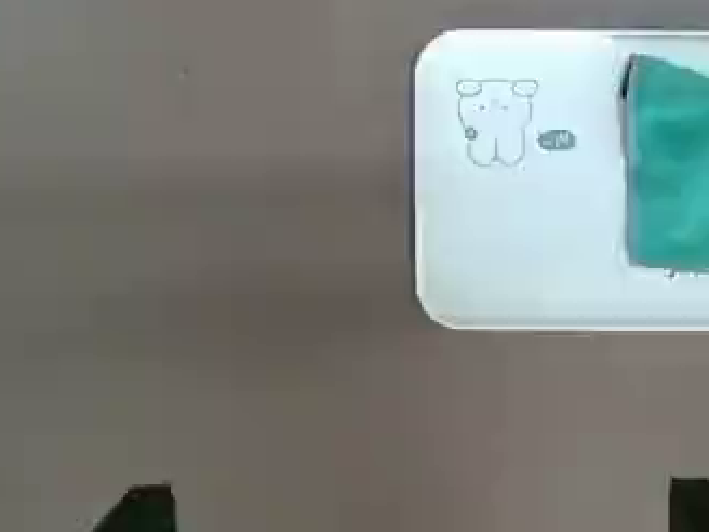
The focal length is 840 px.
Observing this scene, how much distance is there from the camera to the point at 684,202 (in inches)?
22.33

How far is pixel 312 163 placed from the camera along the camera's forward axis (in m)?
0.624

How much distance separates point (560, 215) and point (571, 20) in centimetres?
14.2

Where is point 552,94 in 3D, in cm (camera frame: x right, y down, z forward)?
(14.2, -12.4, 58.5)

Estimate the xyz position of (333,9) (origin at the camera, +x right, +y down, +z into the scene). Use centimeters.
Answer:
(-1.4, -18.4, 59.5)

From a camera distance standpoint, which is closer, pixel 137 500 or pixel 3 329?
pixel 137 500

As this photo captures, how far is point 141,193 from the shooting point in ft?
2.126

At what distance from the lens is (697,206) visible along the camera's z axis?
565 millimetres

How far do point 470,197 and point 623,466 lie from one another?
244 millimetres

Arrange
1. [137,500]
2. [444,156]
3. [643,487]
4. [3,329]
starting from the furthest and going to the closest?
[3,329] > [643,487] > [444,156] > [137,500]

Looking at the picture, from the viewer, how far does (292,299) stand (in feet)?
2.138

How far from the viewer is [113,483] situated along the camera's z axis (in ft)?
2.327

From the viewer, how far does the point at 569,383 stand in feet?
2.087

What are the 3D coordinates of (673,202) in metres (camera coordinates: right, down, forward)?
(0.227, -0.045, 0.572)

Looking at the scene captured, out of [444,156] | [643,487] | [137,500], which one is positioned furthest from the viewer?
[643,487]

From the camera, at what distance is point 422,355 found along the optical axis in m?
0.647

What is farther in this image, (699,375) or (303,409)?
(303,409)

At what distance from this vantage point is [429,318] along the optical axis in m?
0.640

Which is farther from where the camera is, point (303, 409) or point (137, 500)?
point (303, 409)

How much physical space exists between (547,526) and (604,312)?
0.181 meters

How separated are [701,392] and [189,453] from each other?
15.81 inches

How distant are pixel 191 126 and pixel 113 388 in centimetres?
21.5

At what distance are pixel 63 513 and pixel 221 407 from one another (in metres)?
0.159
